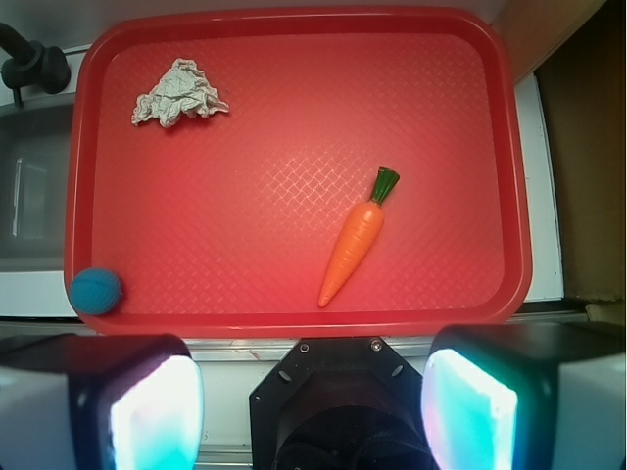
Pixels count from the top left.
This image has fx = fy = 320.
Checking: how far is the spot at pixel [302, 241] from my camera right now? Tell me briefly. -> 289 millimeters or so.
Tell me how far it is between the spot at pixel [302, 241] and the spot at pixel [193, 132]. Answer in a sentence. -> My estimate is 144 millimeters.
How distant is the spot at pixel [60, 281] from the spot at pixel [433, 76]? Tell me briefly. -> About 409 millimeters, straight-line.
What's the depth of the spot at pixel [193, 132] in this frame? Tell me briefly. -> 300 millimeters from the camera.
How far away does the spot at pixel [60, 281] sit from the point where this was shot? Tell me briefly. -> Estimated at 297 millimeters.
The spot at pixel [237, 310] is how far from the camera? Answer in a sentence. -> The spot at pixel [237, 310] sits about 285 millimeters away.
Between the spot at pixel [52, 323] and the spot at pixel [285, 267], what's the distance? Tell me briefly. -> About 232 millimeters, straight-line.
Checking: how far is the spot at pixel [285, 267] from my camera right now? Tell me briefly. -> Somewhere near 287 millimeters.
